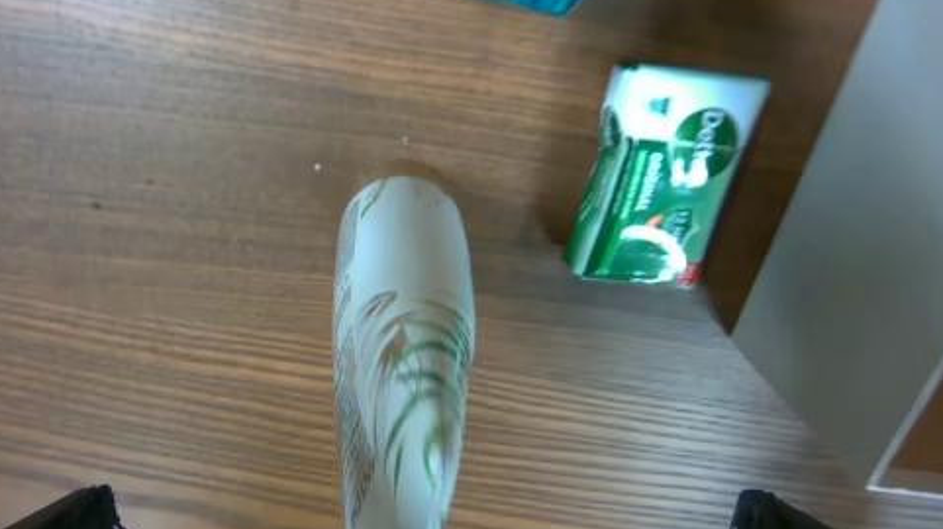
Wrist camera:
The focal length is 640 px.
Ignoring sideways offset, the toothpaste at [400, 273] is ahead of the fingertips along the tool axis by 6.6 cm.
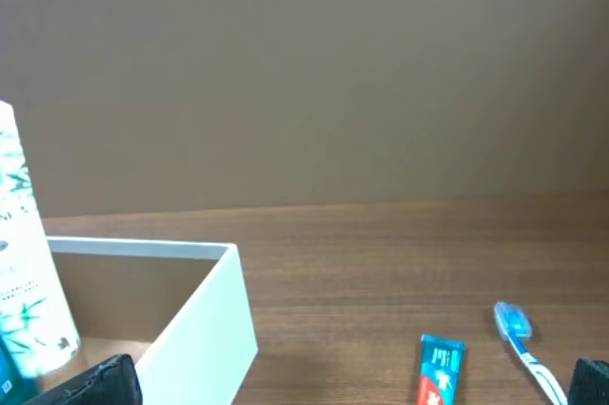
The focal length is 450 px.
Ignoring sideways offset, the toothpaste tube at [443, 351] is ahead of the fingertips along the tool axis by 20.1 cm.
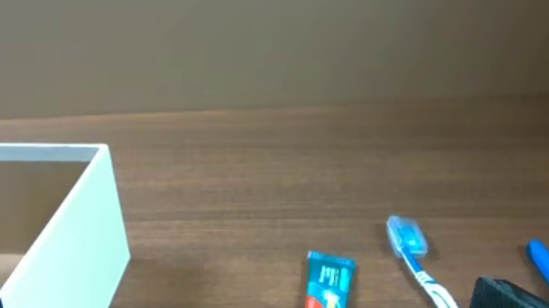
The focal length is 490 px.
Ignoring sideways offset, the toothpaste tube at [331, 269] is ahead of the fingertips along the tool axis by 20.1 cm.
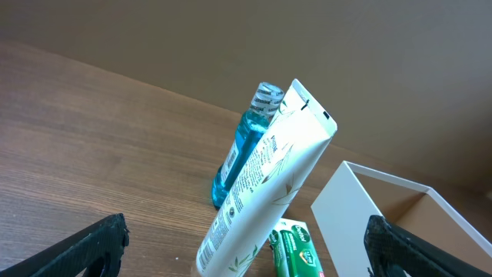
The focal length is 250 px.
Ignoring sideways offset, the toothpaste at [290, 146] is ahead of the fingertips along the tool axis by 6.2 cm.
